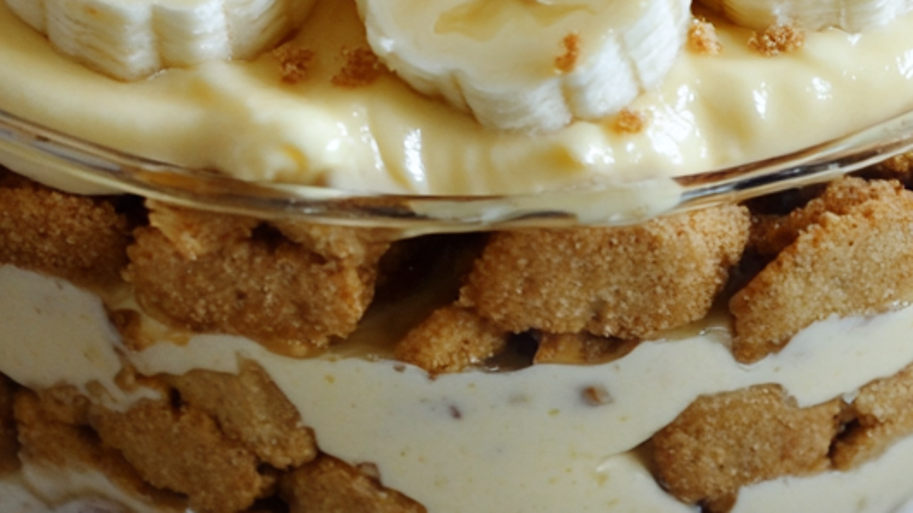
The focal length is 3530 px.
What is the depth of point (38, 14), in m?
0.369
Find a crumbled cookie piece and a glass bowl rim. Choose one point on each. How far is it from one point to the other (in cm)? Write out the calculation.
Crumbled cookie piece: at (608, 272), depth ≈ 35.3 cm
Glass bowl rim: at (450, 212), depth ≈ 34.3 cm
Difference across the image ≈ 1.7 cm
Depth difference = 35.3 - 34.3 = 1.0 cm
Distance = sqrt(difference across the image^2 + depth difference^2) = sqrt(1.7^2 + 1.0^2) = 2.0 cm
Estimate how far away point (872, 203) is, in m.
0.359
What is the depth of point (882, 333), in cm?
37.1
